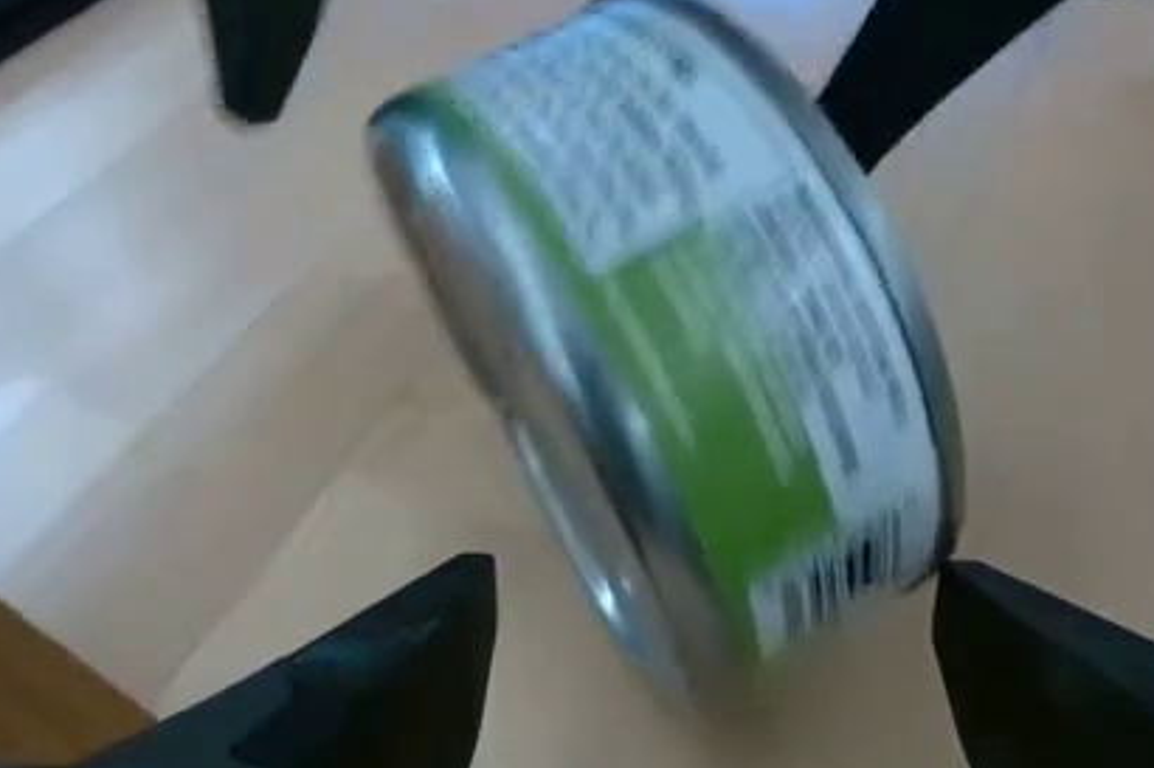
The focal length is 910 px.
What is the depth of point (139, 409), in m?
0.188
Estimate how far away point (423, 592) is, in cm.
9.3
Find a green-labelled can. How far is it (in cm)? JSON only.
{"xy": [690, 406], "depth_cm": 8.2}
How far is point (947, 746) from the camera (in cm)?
12.4
